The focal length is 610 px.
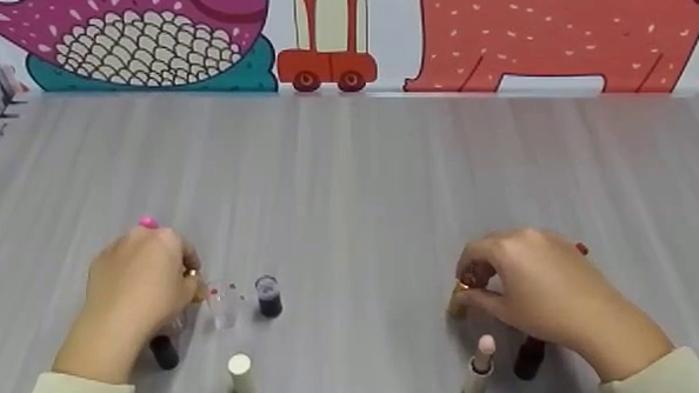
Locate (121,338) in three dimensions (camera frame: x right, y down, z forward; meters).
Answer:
(-0.169, 0.105, 0.449)

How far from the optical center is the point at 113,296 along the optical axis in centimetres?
47.0

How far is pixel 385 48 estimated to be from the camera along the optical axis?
2.713ft

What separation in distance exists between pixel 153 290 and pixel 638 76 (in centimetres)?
69.7

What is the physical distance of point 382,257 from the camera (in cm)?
64.2

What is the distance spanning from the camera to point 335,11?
794mm

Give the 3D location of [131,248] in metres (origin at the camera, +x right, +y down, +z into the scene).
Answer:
(-0.179, 0.043, 0.501)

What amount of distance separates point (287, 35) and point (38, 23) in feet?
1.08

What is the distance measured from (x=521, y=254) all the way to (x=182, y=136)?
47.6 centimetres

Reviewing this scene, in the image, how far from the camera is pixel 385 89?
0.86 meters

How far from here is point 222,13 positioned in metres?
0.80

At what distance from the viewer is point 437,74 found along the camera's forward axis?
2.796 ft

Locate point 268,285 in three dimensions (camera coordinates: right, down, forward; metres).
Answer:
(-0.076, 0.083, 0.568)

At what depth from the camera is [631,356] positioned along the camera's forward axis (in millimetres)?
422

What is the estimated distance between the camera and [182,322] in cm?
58.6
